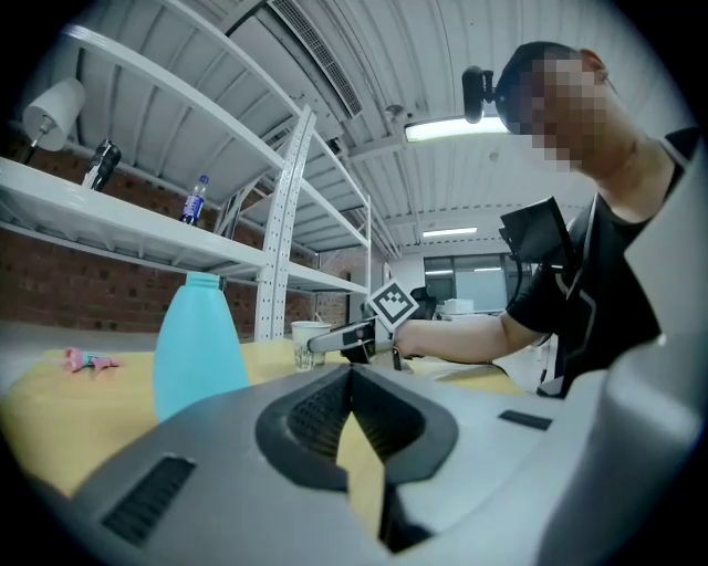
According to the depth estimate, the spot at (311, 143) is 0.83 m from the camera.
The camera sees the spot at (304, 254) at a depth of 1.66 m.
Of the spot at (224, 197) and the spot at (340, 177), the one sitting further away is the spot at (340, 177).
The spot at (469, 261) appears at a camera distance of 4.45 m.
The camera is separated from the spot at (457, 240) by 4.48 m.
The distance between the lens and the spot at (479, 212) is 2.75 m.
